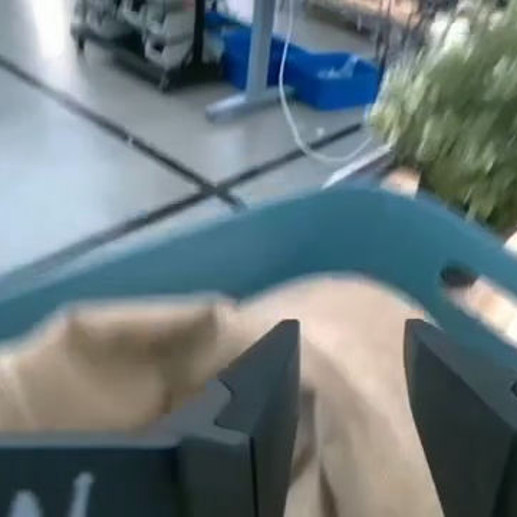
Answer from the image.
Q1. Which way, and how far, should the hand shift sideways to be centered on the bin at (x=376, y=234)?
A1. Right: 0.024 m.

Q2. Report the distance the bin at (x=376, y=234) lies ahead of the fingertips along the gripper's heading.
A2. 0.142 m.

